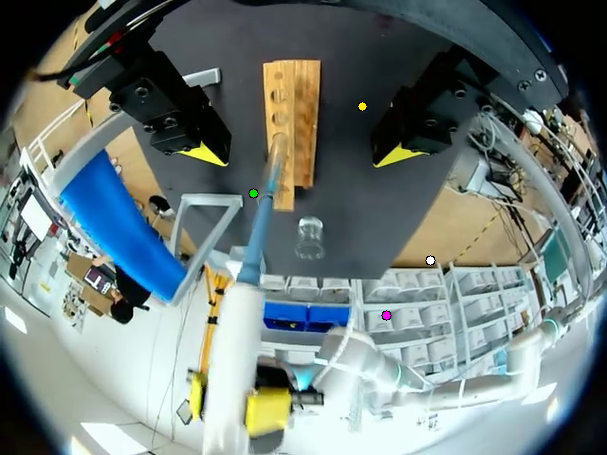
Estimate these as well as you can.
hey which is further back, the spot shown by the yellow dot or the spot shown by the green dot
The spot shown by the green dot.
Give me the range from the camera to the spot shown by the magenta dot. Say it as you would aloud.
One thousand eight hundred seven millimetres.
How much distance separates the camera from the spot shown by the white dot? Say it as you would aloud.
Two thousand twenty-six millimetres.
